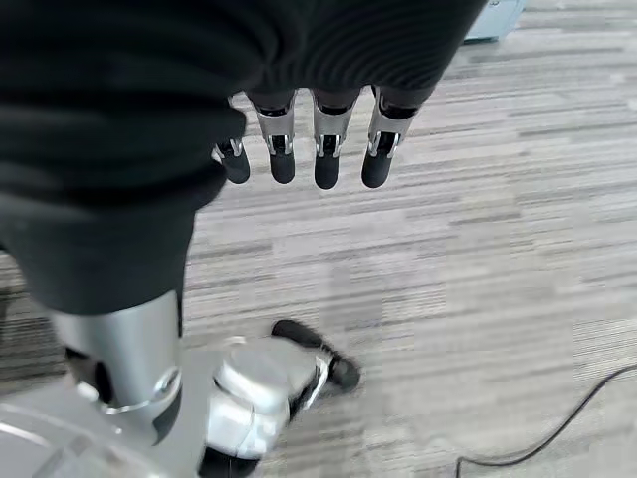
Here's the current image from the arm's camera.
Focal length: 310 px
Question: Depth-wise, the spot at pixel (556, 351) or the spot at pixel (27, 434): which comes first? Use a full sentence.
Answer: The nearer to the camera, of the spot at pixel (556, 351) and the spot at pixel (27, 434), is the spot at pixel (27, 434).

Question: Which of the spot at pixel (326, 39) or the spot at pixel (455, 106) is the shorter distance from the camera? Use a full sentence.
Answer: Out of the spot at pixel (326, 39) and the spot at pixel (455, 106), closest to the camera is the spot at pixel (326, 39).

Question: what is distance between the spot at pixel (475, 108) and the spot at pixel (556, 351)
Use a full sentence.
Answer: From the spot at pixel (475, 108) to the spot at pixel (556, 351) it is 0.620 m.

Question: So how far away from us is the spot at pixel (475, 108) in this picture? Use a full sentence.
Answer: Looking through the camera, the spot at pixel (475, 108) is about 0.834 m away.

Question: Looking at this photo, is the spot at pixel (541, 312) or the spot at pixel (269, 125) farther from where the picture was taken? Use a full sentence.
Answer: Of the pair the spot at pixel (541, 312) and the spot at pixel (269, 125), the one farther out is the spot at pixel (541, 312).

